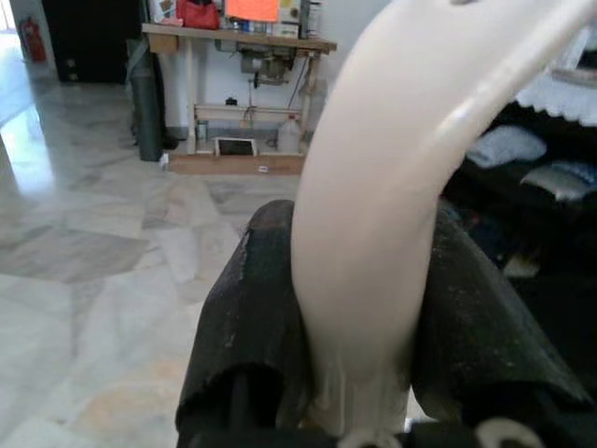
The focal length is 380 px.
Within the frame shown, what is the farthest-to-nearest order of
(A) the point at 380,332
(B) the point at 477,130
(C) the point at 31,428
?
1. (C) the point at 31,428
2. (B) the point at 477,130
3. (A) the point at 380,332

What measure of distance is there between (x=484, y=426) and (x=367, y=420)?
0.097 feet

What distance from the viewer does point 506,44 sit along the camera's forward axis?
0.07 metres

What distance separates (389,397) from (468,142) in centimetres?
5.6

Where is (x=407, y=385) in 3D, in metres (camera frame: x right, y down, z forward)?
(0.020, 0.031, 0.070)

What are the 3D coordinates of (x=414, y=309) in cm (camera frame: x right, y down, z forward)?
(1.9, 1.5, 6.2)

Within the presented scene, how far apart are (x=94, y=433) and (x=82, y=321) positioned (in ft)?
1.17

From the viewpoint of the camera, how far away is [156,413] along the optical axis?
0.90 m

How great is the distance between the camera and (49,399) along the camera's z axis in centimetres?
90.3

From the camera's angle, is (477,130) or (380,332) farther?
(477,130)

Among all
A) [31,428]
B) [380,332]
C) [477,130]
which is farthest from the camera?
[31,428]

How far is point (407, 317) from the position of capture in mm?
62

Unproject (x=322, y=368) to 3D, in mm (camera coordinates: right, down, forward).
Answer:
(4, 26, 65)

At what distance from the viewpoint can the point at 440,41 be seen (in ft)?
0.25

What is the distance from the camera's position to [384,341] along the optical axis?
62 millimetres

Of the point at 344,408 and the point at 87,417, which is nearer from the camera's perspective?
the point at 344,408

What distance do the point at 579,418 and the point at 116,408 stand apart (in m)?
1.04

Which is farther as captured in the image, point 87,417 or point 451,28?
point 87,417

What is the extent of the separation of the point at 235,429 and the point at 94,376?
1.07 meters

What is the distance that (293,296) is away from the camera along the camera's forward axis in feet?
0.21

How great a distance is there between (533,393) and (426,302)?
0.123 feet

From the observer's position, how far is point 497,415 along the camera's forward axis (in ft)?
0.26

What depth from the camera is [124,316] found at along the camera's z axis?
1136mm
